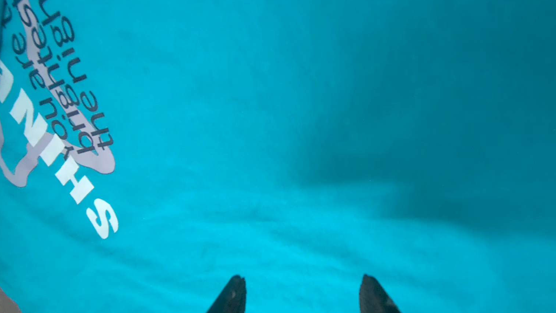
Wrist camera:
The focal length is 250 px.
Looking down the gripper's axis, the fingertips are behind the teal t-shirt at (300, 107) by 4.9 centimetres.
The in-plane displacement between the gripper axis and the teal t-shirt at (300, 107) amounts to 0.1 centimetres to the right and 5.0 centimetres up.
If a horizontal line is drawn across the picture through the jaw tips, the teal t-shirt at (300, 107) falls above it.
